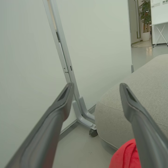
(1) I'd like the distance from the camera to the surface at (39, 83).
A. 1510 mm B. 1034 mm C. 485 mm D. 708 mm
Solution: D.
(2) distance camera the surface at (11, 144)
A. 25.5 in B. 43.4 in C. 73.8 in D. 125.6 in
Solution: A.
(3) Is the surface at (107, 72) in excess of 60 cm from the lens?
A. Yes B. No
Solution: A.
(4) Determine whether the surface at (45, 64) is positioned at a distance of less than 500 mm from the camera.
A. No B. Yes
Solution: A.
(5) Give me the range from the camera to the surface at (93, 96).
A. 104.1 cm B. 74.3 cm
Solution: A.
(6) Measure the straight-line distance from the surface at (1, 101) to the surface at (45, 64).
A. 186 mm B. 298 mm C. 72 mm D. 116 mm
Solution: B.
